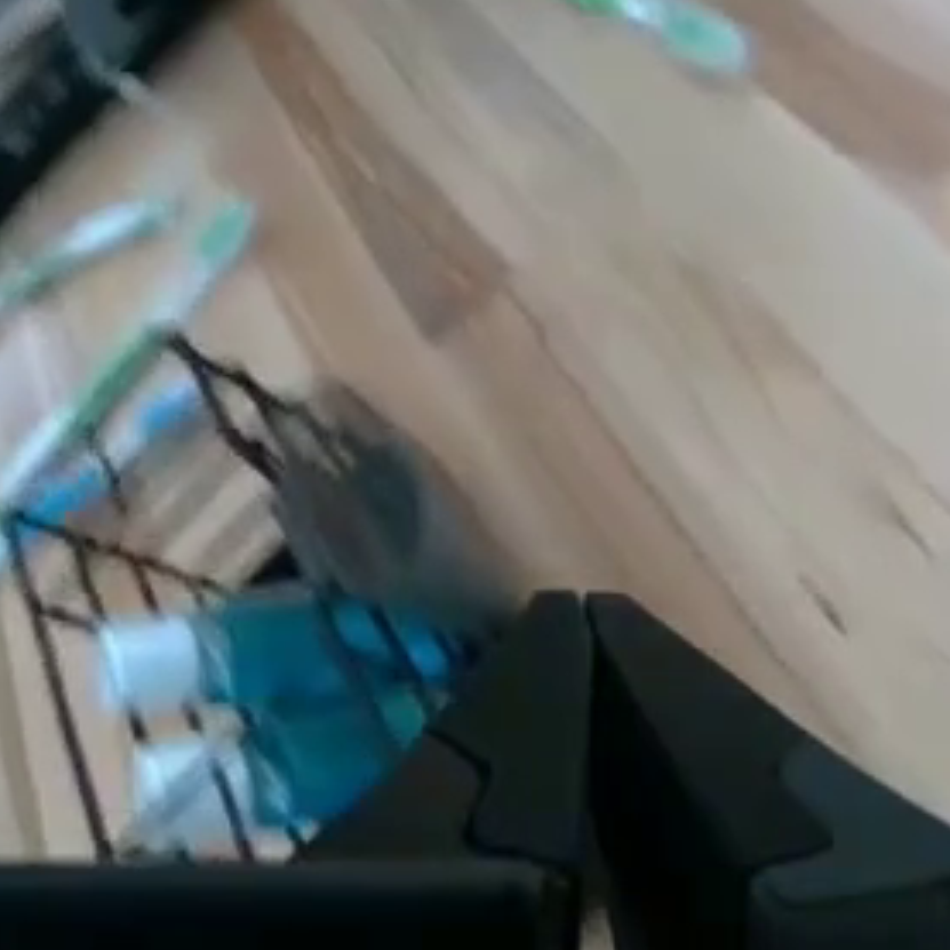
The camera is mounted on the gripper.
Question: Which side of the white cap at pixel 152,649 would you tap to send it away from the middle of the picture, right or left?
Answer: right

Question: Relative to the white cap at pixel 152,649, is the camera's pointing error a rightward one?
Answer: yes

